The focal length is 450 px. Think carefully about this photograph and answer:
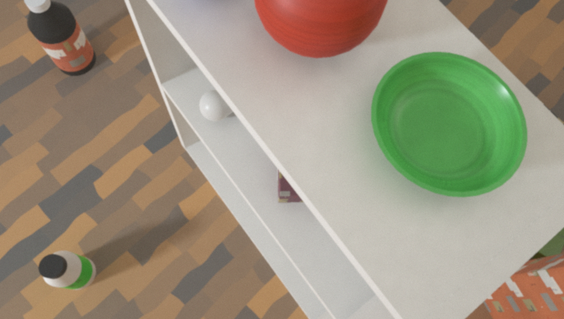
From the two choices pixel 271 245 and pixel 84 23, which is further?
pixel 84 23

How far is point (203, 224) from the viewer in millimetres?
686

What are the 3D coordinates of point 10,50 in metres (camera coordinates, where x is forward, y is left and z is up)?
(0.763, 0.467, 0.187)

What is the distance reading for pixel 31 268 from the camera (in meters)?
0.65

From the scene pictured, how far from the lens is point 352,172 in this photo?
275 mm

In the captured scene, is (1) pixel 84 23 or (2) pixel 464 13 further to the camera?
(2) pixel 464 13

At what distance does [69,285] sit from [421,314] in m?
0.50

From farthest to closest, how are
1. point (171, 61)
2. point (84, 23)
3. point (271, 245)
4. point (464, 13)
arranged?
point (464, 13), point (84, 23), point (271, 245), point (171, 61)

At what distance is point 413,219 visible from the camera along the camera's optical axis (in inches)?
10.53

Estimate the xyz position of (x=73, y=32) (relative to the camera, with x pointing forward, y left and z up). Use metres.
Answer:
(0.675, 0.316, 0.193)

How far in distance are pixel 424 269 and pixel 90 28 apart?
738mm

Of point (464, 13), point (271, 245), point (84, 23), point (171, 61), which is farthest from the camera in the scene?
point (464, 13)

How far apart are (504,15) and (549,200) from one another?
706 millimetres

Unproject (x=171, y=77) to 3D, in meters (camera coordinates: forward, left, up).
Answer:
(0.519, 0.128, 0.095)

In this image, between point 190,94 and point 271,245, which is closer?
point 190,94

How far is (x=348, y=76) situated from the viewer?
0.30 metres

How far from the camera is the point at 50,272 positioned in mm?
555

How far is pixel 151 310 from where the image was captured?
64.1 centimetres

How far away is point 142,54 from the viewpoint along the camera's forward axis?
77.8 centimetres

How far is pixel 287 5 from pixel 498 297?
0.56m

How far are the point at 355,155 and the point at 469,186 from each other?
0.225 ft

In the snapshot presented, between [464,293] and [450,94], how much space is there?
0.12m

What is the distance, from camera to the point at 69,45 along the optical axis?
68.3 cm
